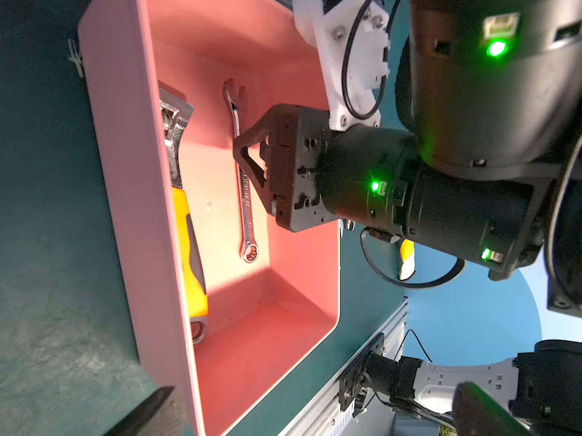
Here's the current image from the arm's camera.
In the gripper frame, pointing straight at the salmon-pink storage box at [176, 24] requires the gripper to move up.
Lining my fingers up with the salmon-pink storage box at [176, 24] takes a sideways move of 8.6 centimetres left.
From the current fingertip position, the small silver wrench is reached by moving 7.3 centimetres left, 6.8 centimetres up and 19.0 centimetres forward.
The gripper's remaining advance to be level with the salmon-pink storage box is 13.4 centimetres.
